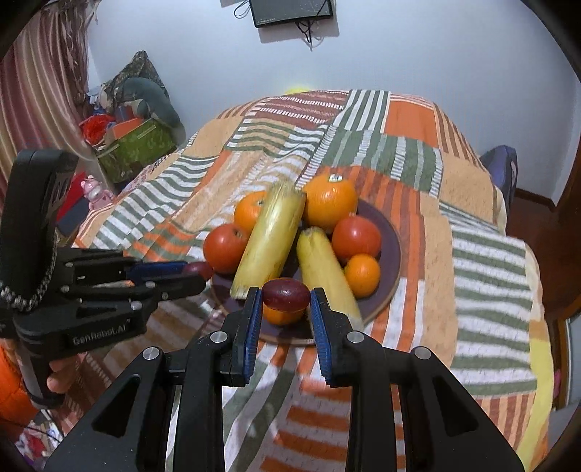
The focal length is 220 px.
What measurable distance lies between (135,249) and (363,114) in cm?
49.7

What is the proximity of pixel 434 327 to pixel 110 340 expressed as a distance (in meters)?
0.215

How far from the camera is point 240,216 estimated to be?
235 millimetres

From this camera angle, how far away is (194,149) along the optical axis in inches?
17.83

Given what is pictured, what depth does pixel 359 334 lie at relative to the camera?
0.253 ft

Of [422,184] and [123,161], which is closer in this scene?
[422,184]

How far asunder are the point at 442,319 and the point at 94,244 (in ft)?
1.591

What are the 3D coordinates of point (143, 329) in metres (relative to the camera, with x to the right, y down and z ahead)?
(-0.073, 0.046, 0.094)

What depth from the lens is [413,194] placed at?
0.287m

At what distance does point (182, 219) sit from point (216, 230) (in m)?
0.132

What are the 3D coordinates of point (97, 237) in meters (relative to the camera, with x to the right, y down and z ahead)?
(-0.325, -0.005, 0.290)

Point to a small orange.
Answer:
(279,315)

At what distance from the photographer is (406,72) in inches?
30.24

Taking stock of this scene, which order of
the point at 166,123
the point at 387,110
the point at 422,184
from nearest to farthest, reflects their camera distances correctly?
the point at 422,184, the point at 387,110, the point at 166,123

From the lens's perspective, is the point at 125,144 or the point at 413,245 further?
the point at 125,144

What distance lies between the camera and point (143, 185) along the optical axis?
36.2 centimetres

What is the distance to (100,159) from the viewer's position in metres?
1.117

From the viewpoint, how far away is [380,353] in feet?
0.215
